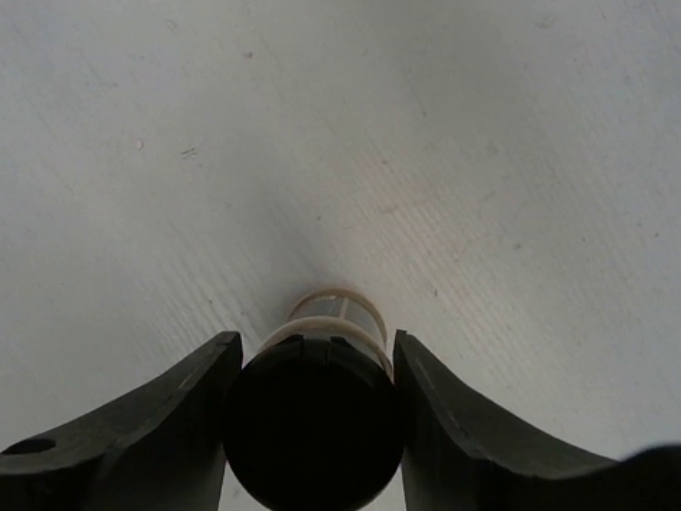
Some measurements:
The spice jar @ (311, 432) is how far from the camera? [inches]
Somewhere near 5.0 in.
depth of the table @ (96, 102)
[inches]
About 8.8 in from the camera.
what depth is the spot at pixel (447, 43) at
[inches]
8.8 in.
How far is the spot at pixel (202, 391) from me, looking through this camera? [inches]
That's 4.3 in.
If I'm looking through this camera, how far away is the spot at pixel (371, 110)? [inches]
8.9 in.
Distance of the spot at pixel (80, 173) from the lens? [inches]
It's 8.8 in away.
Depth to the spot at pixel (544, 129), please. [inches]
Estimated at 9.0 in.
